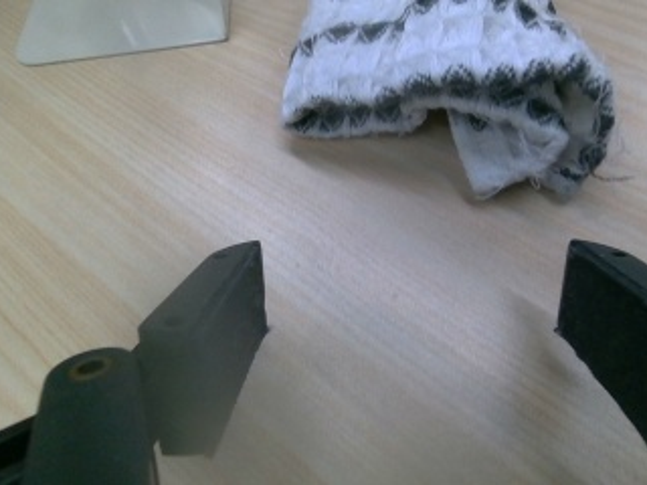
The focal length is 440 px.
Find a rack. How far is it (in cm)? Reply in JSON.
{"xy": [120, 27], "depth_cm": 17.8}
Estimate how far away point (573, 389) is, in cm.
10.9
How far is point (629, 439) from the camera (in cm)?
10.4
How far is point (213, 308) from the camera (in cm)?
7.0
